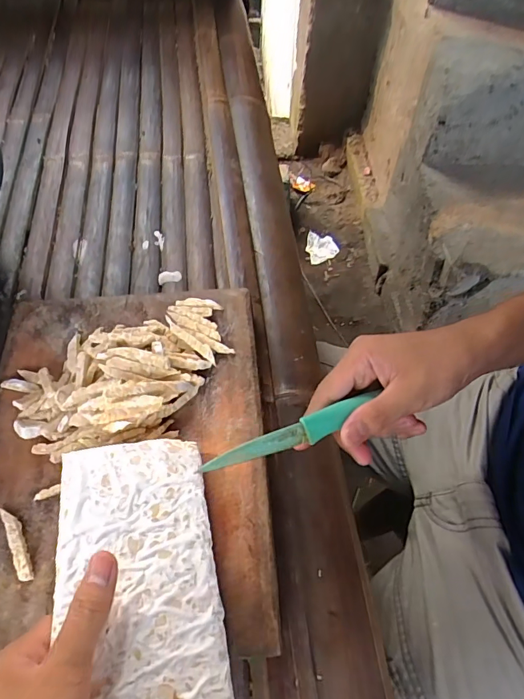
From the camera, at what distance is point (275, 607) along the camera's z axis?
0.931 feet

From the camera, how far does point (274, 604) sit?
11.21 inches

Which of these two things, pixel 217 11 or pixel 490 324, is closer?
pixel 490 324

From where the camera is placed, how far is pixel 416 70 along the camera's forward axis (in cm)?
113.5

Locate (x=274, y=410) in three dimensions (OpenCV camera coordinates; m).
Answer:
(0.011, 0.055, 0.396)

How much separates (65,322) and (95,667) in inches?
11.11

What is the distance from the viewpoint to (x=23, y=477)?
1.105 ft

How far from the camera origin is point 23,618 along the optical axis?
0.945 feet

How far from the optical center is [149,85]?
671 mm

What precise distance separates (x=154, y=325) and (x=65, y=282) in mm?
145

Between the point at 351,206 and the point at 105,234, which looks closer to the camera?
the point at 105,234

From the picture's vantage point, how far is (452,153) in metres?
1.00

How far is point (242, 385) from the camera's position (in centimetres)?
36.2

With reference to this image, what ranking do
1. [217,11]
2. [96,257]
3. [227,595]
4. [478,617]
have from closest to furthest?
[227,595]
[478,617]
[96,257]
[217,11]

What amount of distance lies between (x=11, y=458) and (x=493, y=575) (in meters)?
0.40

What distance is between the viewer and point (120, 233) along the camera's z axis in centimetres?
51.4

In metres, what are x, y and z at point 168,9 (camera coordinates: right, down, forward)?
(-0.164, -0.592, 0.770)

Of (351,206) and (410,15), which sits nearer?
(410,15)

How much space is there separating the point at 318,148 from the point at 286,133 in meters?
0.13

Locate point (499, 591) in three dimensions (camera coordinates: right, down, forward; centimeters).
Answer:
(19.8, 20.2, 36.8)

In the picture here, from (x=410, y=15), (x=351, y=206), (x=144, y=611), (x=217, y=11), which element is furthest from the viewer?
(x=351, y=206)

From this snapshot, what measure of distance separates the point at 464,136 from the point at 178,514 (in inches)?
40.09

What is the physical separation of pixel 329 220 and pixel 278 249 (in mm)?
964
